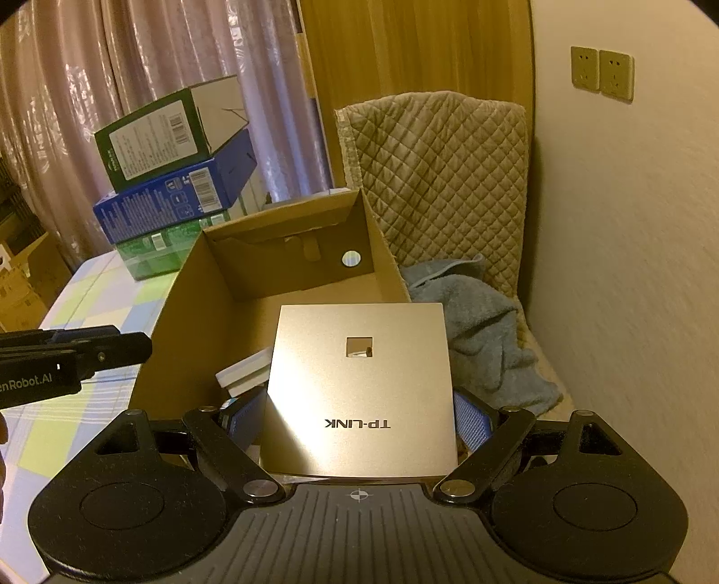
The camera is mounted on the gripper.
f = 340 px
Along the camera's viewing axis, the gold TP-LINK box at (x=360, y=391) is 133 millimeters out.
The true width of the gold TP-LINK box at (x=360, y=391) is 76 millimeters.
